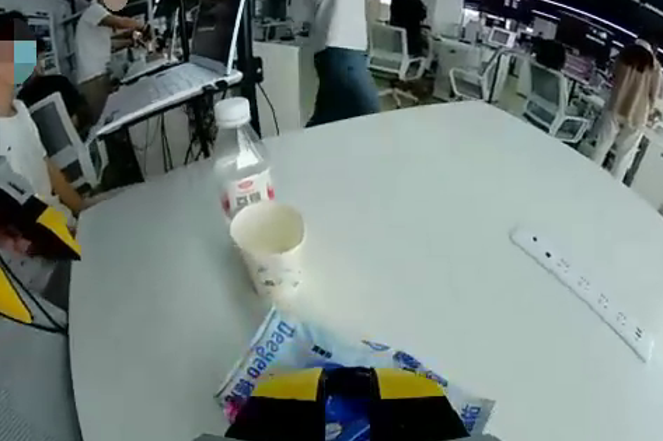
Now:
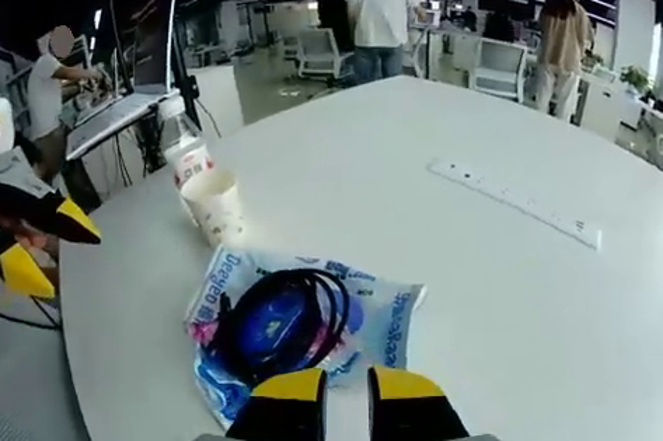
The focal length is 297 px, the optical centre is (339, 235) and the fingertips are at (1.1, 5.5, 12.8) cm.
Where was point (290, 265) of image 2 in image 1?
[355, 351]
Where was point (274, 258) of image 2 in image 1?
[335, 336]
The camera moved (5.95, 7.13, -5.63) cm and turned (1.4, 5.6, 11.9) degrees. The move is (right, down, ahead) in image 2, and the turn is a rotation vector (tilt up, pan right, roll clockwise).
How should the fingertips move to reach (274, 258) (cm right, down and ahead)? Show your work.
Same point in image 1: (335, 336)
Lens distortion: small
Without the rotation = (335, 336) rotated by (-1.4, -5.6, -11.9) degrees = (328, 346)
Disparity in y = 346 - 258 = 88 px
Pixels from centre = 346 - 235 = 111 px
Depth = (focal length * move down - pixels from centre * move ahead) / disparity = (297 * 7.13 - 111 * (-5.63)) / 88 = (2117.61 - (-624.93)) / 88 = 2742.54 / 88 = 31.2 cm
Right of the camera ≈ -7.0 cm
Down from the camera ≈ 2.4 cm
From the fingertips = (right, down, depth) - fingertips = (-7.0, 2.4, 31.2) - (1.1, 5.5, 12.8) = (-8.1, -3.1, 18.4) cm
Would the fingertips close on that exact spot? no
